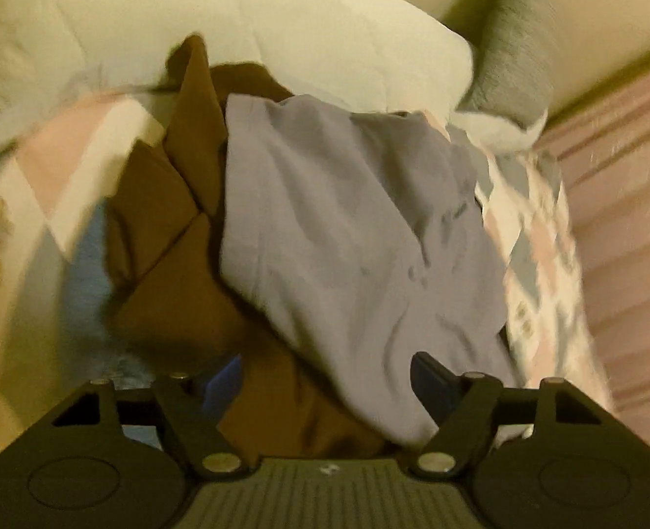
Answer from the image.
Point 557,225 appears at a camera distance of 0.867 metres.
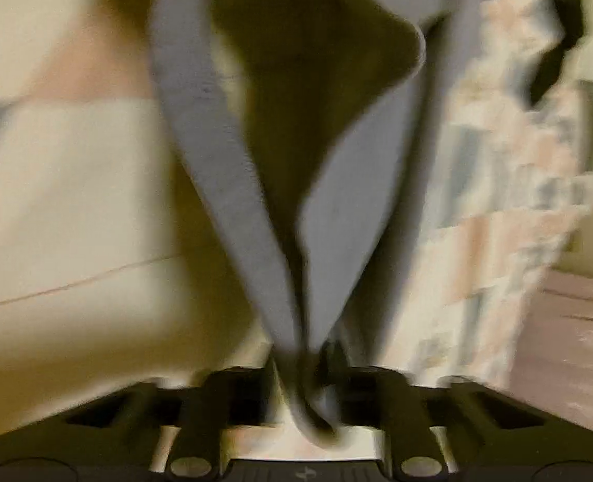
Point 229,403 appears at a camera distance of 0.085 metres.
